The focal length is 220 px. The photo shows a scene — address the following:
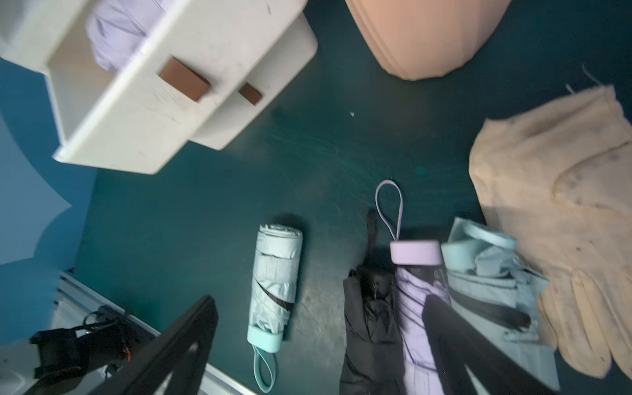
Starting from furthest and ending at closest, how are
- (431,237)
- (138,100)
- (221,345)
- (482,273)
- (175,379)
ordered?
(221,345), (431,237), (482,273), (138,100), (175,379)

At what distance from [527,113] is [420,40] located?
5.58 inches

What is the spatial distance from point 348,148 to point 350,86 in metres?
0.09

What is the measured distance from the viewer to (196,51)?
18.9cm

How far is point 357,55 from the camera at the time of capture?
1.137 ft

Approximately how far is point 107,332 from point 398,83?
0.67 metres

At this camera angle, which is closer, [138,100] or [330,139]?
[138,100]

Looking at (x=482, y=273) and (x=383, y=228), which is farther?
(x=383, y=228)

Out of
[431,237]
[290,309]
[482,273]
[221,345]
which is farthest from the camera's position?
[221,345]

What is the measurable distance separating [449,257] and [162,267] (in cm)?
51.4

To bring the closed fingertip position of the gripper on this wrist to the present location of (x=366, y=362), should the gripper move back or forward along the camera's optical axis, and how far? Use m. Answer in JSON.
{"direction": "forward", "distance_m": 0.145}

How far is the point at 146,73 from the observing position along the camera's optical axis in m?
0.18

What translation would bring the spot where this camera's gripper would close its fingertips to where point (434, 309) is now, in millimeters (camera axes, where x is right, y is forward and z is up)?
(40, -11, 8)

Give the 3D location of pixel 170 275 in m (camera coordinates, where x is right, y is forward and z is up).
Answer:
(-0.291, 0.443, -0.163)

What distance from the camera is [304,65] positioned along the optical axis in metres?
0.38

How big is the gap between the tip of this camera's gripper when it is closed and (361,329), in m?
0.18

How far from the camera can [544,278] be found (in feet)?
0.72

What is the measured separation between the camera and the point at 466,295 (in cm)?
22.2

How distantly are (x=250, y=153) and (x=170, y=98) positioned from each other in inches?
7.88

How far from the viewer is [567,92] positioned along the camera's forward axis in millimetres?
241

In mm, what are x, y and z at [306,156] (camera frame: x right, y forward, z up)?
(-14, 357, 47)

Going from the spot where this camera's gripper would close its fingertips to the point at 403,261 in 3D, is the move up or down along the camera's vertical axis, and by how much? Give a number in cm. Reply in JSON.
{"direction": "down", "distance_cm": 3.2}

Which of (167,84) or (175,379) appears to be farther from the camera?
(167,84)

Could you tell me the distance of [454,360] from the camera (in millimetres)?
77

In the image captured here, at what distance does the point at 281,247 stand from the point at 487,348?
275 mm

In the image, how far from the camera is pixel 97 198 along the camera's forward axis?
602mm

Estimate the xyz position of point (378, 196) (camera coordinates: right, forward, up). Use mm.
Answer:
(86, 305, -11)
